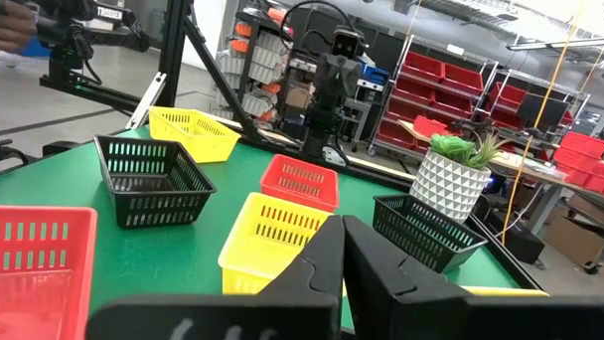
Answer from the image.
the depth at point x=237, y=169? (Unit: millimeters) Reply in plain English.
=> Along the camera's viewing axis, point x=237, y=169 is 582 mm out.
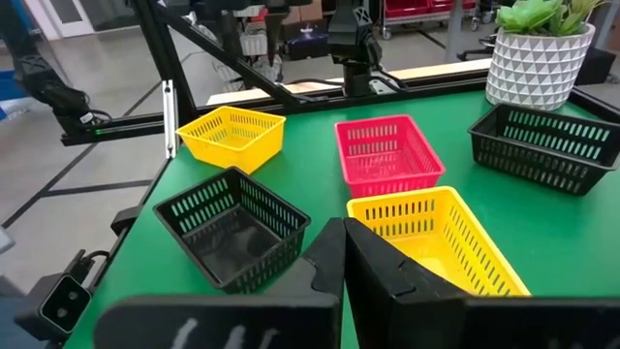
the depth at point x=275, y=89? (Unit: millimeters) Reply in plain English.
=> Along the camera's viewing axis, point x=275, y=89 is 603 mm out.
